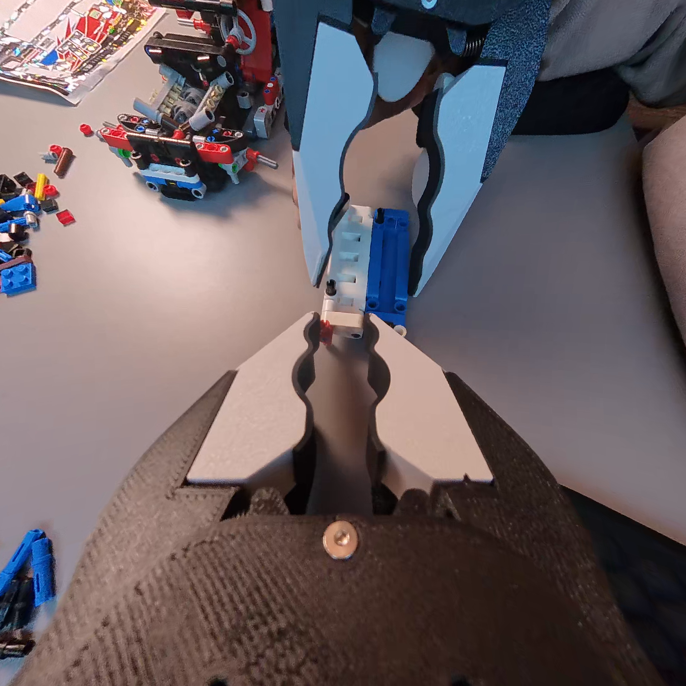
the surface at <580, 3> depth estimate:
17.6 cm
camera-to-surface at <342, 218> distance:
19.0 cm
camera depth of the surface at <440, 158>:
12.9 cm
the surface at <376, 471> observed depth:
7.6 cm
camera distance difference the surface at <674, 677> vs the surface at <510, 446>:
2.9 cm
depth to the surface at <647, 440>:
15.0 cm
